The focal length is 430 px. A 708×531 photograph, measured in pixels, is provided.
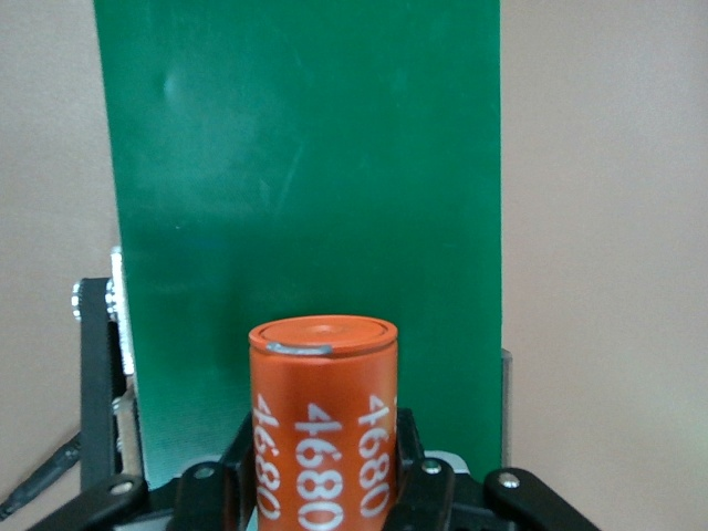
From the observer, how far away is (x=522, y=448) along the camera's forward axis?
0.281m

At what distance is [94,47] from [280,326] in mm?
172

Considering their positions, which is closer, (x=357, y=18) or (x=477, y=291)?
(x=357, y=18)

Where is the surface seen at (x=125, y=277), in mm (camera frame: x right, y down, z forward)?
(-82, 2, 150)

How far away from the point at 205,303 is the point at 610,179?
0.852ft

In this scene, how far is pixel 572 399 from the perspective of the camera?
286 millimetres

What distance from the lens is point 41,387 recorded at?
209 mm

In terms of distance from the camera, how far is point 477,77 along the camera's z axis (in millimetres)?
171

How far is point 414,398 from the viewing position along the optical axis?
18.1 cm

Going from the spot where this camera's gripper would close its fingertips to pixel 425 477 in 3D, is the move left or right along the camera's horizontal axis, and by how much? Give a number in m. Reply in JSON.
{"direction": "right", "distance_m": 0.028}

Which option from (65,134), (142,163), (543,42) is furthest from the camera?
(543,42)

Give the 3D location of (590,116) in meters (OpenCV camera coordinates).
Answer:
(0.147, -0.097, 0.268)

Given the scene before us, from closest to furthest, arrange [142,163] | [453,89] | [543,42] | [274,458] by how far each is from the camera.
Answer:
[274,458] < [142,163] < [453,89] < [543,42]

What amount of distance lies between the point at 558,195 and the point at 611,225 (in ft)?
0.151

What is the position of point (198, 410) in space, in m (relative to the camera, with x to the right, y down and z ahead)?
(-0.060, 0.053, 0.162)

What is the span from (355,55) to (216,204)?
0.076 m

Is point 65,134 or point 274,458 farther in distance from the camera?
point 65,134

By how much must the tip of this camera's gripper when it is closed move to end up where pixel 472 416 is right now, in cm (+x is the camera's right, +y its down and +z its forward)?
(6.1, 0.2, 2.3)

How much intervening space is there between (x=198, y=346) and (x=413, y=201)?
3.90 inches

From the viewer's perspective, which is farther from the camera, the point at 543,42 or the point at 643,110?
the point at 643,110

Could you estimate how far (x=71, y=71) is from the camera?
199 mm

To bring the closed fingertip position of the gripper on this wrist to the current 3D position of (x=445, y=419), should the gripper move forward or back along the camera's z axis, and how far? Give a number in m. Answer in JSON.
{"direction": "forward", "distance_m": 0.021}

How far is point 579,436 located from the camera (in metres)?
0.291

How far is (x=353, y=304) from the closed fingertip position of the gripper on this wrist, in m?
0.050

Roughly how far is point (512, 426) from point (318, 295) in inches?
7.27

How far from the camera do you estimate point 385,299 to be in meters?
0.173

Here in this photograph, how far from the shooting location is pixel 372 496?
0.116m
